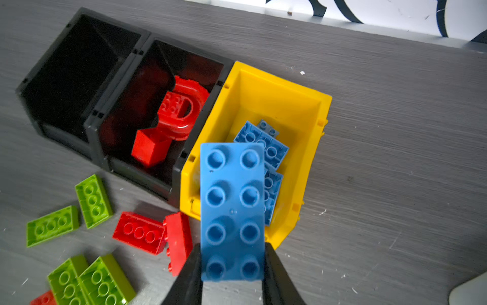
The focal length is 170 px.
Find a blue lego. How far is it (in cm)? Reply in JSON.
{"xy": [232, 162], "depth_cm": 8.2}
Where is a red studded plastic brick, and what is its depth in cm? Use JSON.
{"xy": [178, 238], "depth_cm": 20.7}
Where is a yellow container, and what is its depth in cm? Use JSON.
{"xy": [256, 96], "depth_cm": 23.8}
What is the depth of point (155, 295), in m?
0.220
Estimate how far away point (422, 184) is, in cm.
23.9
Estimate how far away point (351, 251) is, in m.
0.222
